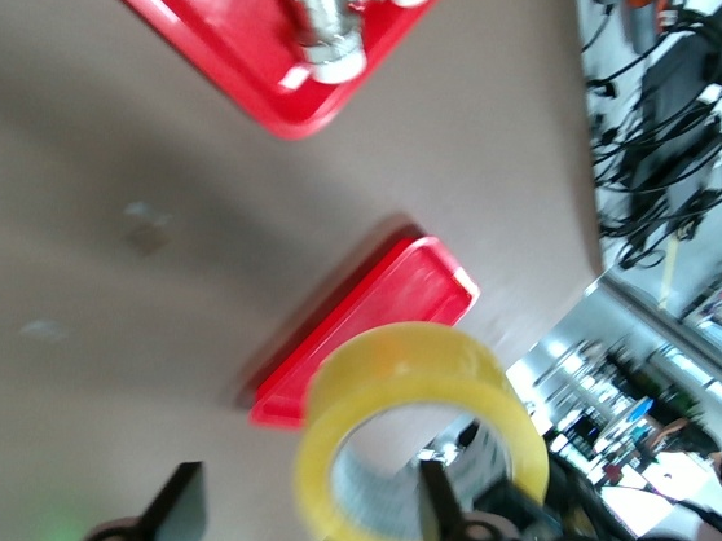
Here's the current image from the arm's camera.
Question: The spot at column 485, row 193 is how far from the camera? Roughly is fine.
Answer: 678 millimeters.

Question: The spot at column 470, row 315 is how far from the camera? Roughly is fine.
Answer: 911 millimeters.

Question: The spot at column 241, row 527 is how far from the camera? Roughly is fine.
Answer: 903 millimeters.

